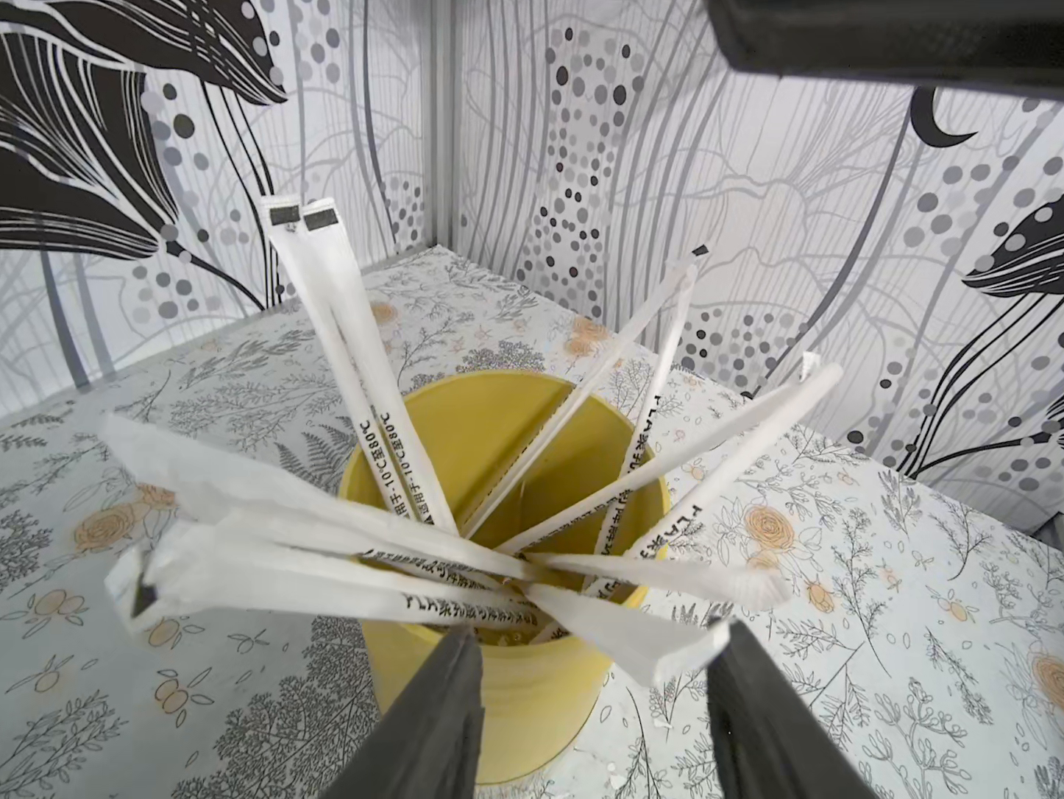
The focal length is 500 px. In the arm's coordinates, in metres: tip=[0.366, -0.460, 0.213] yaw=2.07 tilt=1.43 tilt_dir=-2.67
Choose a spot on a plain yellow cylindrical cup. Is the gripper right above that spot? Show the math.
Plain yellow cylindrical cup: pixel (479, 414)
Spot straight below the gripper: below the picture
Error right in the picture ≈ -0.037 m
Error up in the picture ≈ 0.117 m
Picture right, in the arm's axes = (cos(yaw), sin(yaw)) = (cos(2.07), sin(2.07)) = (-0.479, 0.878)
Picture up, in the arm's axes = (-sin(yaw), cos(yaw)) = (-0.878, -0.479)
Move = error right × picture right + error up × picture up = -0.037 × (-0.479, 0.878) + 0.117 × (-0.878, -0.479) = (-0.085, -0.089) m
Goal = tip + move = (0.366, -0.460) + (-0.085, -0.089) = (0.281, -0.549) m
Distance to move = √((-0.085)² + (-0.089)²) = 0.123 m
Lined up (within 0.02 m)? 0.123 ≥ 0.02, so no
